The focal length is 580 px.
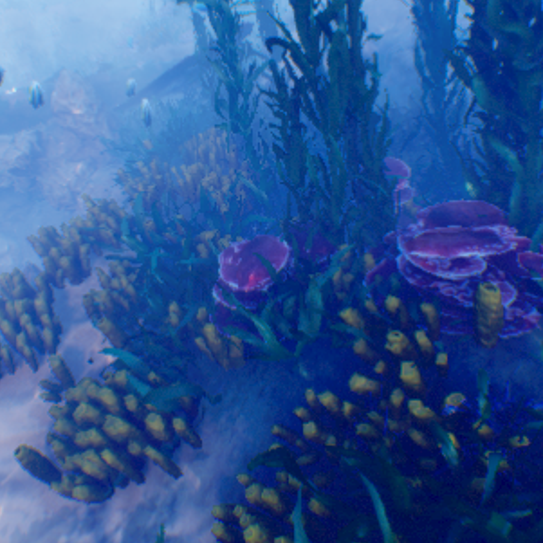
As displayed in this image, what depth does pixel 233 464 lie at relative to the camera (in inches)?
236

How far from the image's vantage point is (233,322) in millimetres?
6821

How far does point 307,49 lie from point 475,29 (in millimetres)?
1923

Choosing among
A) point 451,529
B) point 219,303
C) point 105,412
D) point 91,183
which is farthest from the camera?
point 91,183

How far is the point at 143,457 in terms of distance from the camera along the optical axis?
21.4ft

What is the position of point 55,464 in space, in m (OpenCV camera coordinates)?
(-2.43, 2.09, 6.72)

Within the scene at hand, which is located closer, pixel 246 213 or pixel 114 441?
pixel 114 441

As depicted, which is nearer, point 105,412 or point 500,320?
point 500,320

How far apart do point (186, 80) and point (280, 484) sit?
43.9ft

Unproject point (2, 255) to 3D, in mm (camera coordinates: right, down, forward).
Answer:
(-7852, -549, 16522)

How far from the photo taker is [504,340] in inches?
223

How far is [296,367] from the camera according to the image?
20.7 ft

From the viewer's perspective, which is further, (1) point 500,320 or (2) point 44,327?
(2) point 44,327

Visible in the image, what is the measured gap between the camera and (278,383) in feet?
20.6

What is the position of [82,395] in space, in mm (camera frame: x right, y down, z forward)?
(-2165, 1357, 6735)

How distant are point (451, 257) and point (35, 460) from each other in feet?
15.7

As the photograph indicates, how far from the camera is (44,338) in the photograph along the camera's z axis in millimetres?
7687

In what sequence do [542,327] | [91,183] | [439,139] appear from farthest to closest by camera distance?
1. [91,183]
2. [439,139]
3. [542,327]

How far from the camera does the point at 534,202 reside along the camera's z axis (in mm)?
6551

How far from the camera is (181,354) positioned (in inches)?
278

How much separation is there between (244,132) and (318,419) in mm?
4760

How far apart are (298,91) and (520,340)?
10.7ft

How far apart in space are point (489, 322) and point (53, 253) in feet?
21.0
